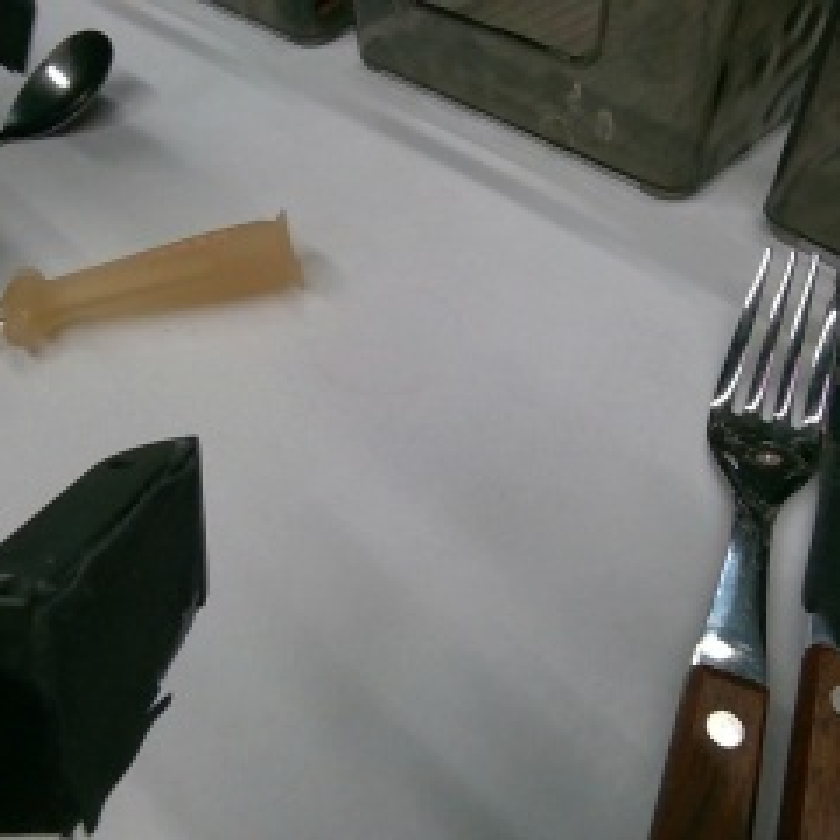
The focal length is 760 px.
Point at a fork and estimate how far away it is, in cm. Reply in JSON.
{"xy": [761, 428], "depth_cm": 16.8}
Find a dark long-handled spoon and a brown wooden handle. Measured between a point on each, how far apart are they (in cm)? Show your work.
Dark long-handled spoon: pixel (68, 78), depth ≈ 27.4 cm
Brown wooden handle: pixel (712, 778), depth ≈ 11.8 cm
Gap across the image ≈ 25.1 cm
Depth gap = 27.4 − 11.8 = 15.6 cm
Straight-line distance = √(gap across the image² + depth gap²) = √(25.1² + 15.6²) = 29.6 cm
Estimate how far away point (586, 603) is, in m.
0.146
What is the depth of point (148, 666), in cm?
7.7
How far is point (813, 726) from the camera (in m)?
0.122
